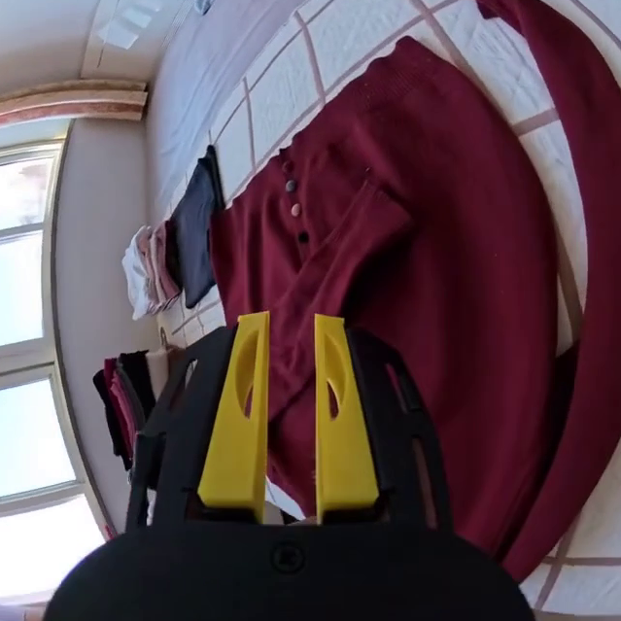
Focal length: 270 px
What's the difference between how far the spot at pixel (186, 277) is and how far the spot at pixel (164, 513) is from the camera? The gap is 653 mm.
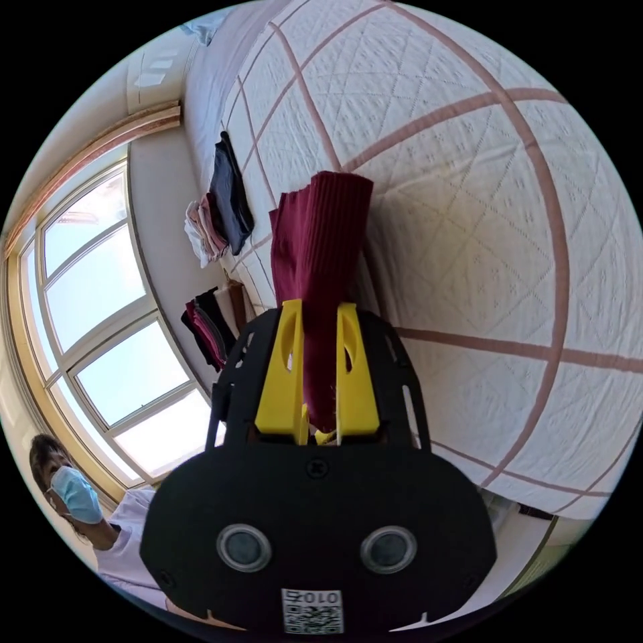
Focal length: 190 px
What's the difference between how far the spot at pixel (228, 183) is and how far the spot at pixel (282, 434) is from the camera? The gap is 309 mm.
